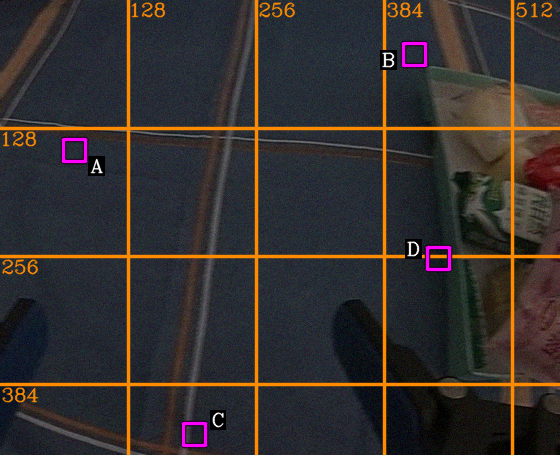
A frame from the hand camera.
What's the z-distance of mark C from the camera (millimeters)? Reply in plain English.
Looks like 198mm.
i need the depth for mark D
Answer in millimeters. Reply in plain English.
That's 258mm.
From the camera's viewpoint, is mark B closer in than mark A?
no
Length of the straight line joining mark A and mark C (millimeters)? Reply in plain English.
~221mm
